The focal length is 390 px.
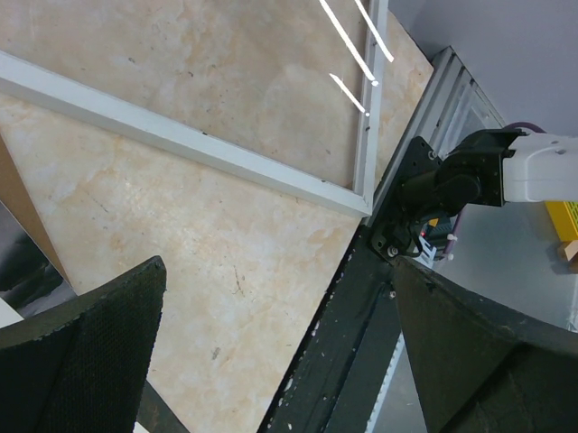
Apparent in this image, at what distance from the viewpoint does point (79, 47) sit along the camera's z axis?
0.330 metres

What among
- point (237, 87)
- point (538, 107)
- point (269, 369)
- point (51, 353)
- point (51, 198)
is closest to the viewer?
point (51, 353)

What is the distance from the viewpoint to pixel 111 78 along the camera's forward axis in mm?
341

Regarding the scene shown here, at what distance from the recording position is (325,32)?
0.506 m

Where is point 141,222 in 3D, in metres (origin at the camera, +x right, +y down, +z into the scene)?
(-0.129, 0.005, 0.337)

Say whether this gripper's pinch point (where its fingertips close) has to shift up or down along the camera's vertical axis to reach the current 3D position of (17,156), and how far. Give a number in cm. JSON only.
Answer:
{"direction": "up", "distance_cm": 6.5}

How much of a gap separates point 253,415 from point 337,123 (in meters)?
0.343

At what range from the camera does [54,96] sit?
0.292m

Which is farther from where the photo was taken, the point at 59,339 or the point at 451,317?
the point at 451,317

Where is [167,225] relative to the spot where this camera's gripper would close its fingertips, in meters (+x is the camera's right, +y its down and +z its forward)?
(-0.106, -0.012, 0.200)

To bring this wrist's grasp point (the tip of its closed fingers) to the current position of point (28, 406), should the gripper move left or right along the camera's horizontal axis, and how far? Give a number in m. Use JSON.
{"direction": "left", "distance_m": 0.042}

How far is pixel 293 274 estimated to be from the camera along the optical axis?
41.8 centimetres

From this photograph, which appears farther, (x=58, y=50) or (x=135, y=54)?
(x=135, y=54)

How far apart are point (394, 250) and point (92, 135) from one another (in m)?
0.361

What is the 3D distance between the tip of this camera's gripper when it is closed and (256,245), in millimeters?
251

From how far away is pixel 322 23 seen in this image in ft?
1.658

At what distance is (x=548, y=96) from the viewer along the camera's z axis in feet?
2.161

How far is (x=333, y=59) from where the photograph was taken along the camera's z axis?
0.506 m

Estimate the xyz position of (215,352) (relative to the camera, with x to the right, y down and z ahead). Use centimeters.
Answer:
(-6.8, 12.5, 35.5)

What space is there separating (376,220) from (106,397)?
0.428 metres

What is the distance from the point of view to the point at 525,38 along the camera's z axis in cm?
60.6

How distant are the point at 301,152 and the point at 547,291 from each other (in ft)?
1.863

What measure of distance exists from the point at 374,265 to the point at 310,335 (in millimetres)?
123

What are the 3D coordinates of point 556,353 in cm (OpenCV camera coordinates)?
(4.4, 2.2, 6.4)

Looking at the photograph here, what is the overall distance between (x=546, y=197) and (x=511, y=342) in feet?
1.224

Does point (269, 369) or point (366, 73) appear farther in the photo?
point (366, 73)

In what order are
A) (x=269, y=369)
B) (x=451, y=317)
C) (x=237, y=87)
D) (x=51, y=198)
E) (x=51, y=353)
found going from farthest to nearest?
(x=237, y=87), (x=269, y=369), (x=51, y=198), (x=451, y=317), (x=51, y=353)
